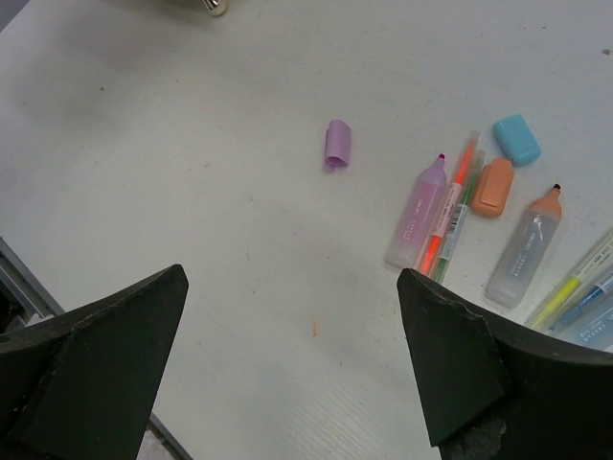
**Question:** Lateral offset direction of the light blue block near [520, 148] relative to the TCP: left or right? Answer in JSON.
**Answer:** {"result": "right"}

**Question:** how much distance between gripper fingers and the thin orange pen
(Unit: meters) Answer in JSON.
**Answer:** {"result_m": 0.189}

**Question:** How far is the small purple block near [339, 133] from the end effector fingertips (meters)? Answer in JSON.
**Answer:** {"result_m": 0.220}

**Question:** Camera distance of the light blue block near [520, 148] (meters)? Answer in JSON.
**Answer:** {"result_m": 0.294}

